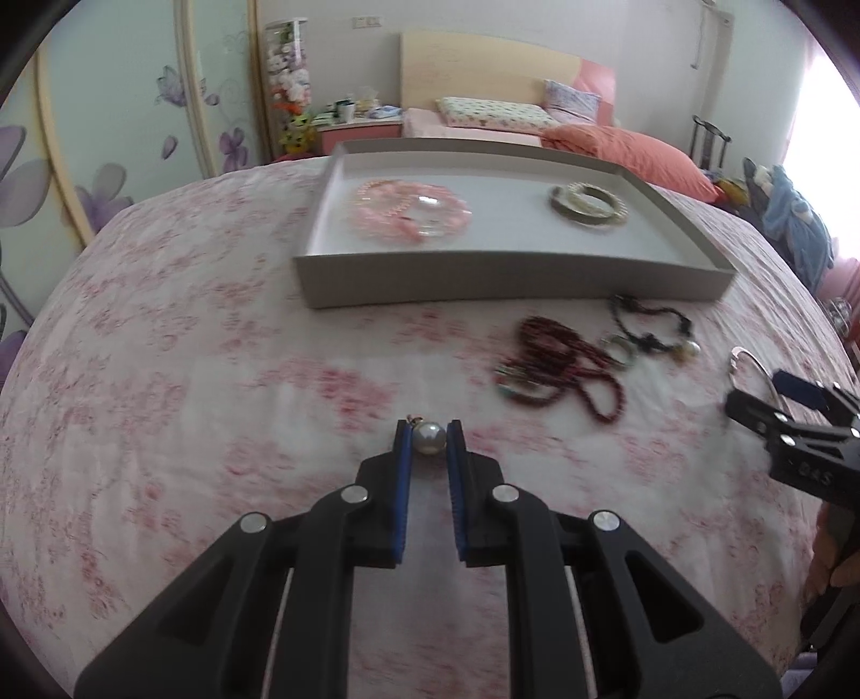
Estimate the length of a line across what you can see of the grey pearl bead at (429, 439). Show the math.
Real size ≈ 1.3 cm
Endpoints: (429, 421), (429, 455)
Apparent size = 455 − 421 = 34 px
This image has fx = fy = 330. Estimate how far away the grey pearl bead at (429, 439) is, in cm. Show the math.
Depth = focal length × real size ÷ apparent size = 330 × 1.3 ÷ 34 = 12.6 cm
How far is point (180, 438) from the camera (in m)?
0.12
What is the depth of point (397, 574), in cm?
9.5
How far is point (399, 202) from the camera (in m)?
0.23
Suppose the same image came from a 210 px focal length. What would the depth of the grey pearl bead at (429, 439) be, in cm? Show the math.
Depth = focal length × real size ÷ apparent size = 210 × 1.3 ÷ 34 = 8.0 cm
